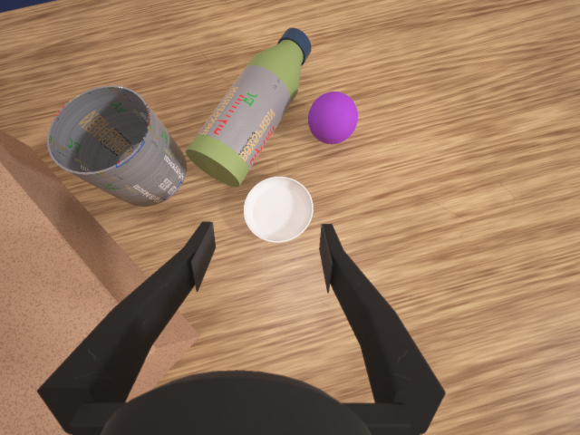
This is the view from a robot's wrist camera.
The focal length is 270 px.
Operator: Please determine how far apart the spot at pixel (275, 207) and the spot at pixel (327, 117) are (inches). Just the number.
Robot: 3.3
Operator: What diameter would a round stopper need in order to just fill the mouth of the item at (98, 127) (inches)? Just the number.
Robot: 2.7
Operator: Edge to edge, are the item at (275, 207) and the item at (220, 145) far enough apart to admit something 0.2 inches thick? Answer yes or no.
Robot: yes
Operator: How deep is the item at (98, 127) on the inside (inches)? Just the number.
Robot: 2.5
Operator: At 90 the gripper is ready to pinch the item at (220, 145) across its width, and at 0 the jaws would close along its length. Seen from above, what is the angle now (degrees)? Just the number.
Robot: 63
